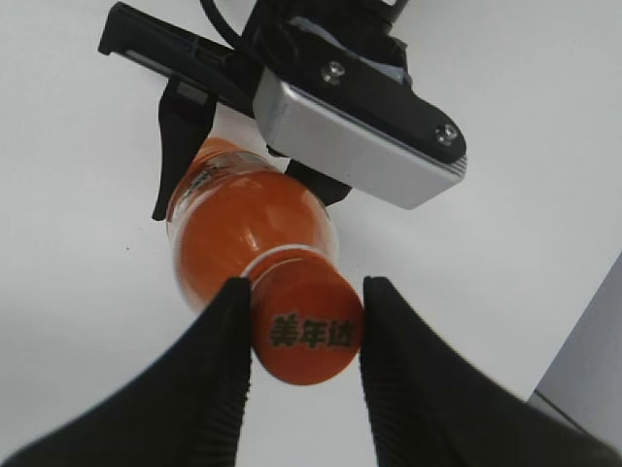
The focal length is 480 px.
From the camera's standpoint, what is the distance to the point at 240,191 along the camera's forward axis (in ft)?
0.545

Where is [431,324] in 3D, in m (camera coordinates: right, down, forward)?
(0.107, 0.098, 0.431)

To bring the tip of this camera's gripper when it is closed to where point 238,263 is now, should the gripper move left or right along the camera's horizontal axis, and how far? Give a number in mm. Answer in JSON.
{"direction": "left", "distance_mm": 22}

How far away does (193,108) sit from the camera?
0.701 ft

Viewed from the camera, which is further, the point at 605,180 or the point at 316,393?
the point at 605,180

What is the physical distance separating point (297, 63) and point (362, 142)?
30 mm

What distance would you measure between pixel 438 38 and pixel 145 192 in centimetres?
25.1

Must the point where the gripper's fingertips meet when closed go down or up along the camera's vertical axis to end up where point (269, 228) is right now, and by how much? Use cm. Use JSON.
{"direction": "up", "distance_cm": 2.2}

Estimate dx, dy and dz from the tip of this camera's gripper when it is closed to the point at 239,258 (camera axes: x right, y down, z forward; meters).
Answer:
(-0.022, -0.012, 0.026)

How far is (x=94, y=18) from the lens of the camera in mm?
299

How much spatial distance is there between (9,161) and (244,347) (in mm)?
269

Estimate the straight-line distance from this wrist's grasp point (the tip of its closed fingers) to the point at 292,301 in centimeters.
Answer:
1.4

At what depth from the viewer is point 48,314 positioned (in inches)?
12.77

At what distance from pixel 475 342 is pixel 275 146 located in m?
0.371

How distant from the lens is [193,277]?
15.7 cm

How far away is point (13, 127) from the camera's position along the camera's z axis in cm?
29.7

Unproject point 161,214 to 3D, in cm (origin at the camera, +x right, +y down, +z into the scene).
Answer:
(-7.8, -0.1, 24.6)

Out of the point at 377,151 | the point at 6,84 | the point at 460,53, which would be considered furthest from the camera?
the point at 460,53

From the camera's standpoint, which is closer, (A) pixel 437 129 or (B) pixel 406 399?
(B) pixel 406 399

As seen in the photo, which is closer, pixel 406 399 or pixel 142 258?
pixel 406 399

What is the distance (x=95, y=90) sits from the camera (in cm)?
30.7

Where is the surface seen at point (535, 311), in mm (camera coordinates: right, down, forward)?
(217, 93, 468)

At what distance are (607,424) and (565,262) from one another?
23.9cm

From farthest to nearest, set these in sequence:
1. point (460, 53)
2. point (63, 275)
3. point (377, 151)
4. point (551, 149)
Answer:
point (551, 149) > point (460, 53) > point (63, 275) > point (377, 151)

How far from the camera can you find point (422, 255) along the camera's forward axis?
16.24 inches

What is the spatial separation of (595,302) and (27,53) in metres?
0.562

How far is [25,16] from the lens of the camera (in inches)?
11.30
